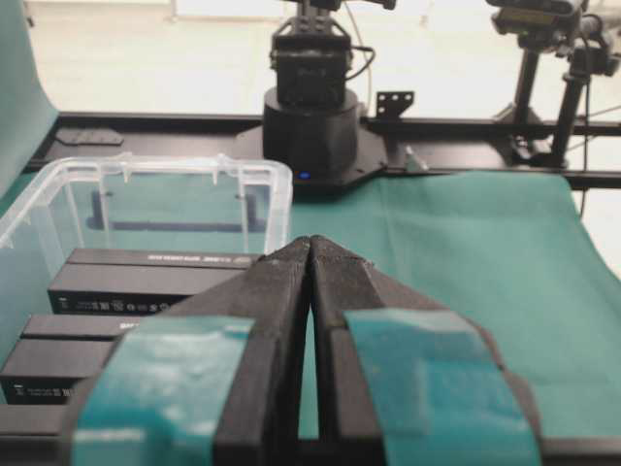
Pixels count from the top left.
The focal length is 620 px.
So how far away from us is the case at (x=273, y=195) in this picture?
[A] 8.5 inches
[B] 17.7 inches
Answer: [B]
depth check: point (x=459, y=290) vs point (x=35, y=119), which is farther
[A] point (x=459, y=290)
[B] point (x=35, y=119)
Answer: [B]
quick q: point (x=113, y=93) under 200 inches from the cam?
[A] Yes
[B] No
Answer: [A]
